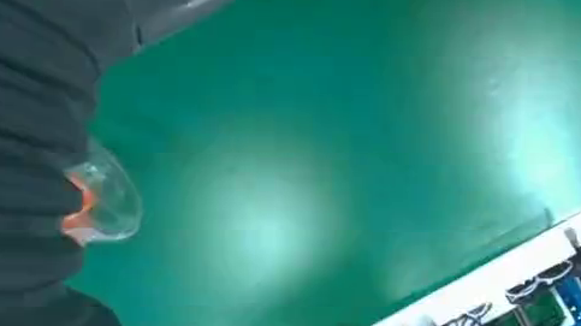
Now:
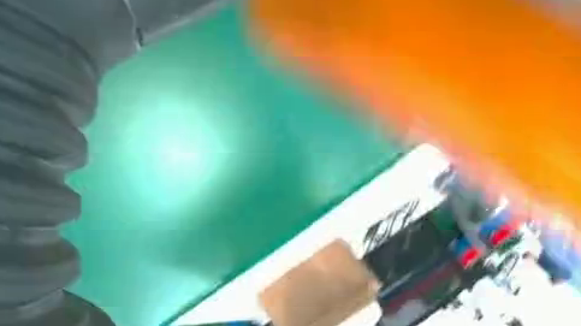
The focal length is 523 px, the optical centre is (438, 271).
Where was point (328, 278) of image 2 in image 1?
out of view
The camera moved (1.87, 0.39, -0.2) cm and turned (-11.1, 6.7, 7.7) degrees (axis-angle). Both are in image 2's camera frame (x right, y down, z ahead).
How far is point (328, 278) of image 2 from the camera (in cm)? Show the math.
In image 1: out of view, so can't triangulate
Estimated depth ≈ 106.5 cm
